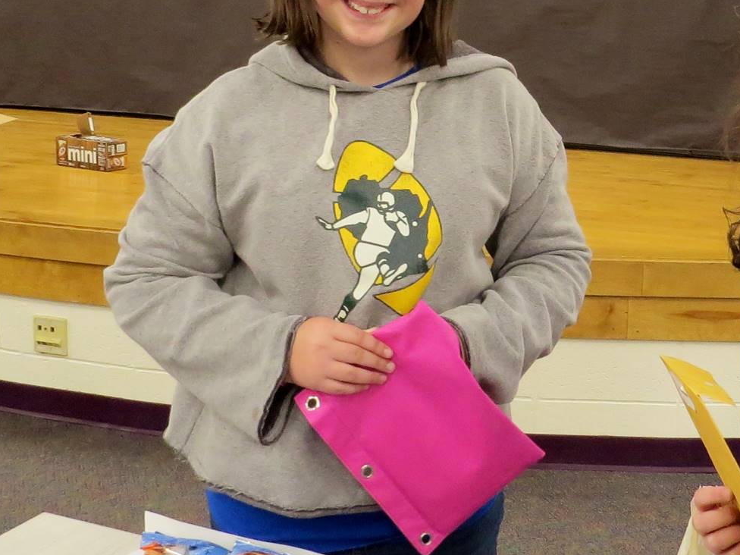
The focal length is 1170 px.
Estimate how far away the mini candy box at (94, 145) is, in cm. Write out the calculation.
Edge pixels: (56, 143), (127, 143)
Physical size ≈ 23.4 cm
Size in the image = 127 - 56 = 71 px
Distance from the camera = focal length · physical size / size in the image = 1170 · 23.4 / 71 = 385.6 cm
